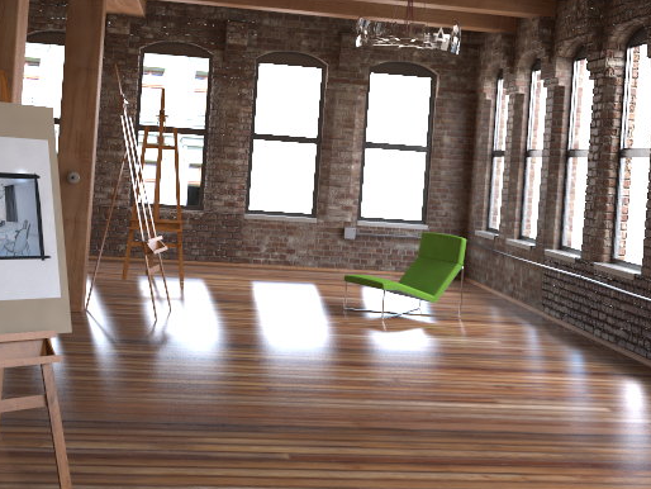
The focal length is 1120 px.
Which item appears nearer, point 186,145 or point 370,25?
point 370,25

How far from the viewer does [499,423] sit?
6.42m

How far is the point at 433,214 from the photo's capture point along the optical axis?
1500 centimetres

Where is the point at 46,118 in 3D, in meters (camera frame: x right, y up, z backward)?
(-1.17, 0.53, -4.79)

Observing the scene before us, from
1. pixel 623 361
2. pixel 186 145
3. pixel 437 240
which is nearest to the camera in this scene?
pixel 623 361

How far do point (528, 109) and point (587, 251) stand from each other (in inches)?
121

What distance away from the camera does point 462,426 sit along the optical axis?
6306mm

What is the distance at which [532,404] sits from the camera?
7.01 m

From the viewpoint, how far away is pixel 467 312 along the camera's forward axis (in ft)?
37.6

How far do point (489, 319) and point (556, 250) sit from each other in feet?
3.86

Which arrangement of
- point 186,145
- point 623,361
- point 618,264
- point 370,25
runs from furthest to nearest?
point 186,145, point 618,264, point 623,361, point 370,25

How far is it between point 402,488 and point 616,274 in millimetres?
5108

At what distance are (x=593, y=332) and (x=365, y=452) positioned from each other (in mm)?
4994

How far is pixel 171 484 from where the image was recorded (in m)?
4.91

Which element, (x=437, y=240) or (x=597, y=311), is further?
(x=437, y=240)

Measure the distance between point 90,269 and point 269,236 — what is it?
2.51 m

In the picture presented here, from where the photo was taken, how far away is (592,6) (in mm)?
10066

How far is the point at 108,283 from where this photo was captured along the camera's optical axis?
11993mm

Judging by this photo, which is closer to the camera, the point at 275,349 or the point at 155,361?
the point at 155,361

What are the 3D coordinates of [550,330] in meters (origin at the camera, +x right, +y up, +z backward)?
(2.12, -0.81, -10.50)

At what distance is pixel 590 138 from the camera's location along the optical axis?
34.0ft

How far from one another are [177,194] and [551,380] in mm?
5986

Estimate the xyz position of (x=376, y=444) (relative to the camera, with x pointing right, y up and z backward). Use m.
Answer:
(0.27, -1.02, -5.80)
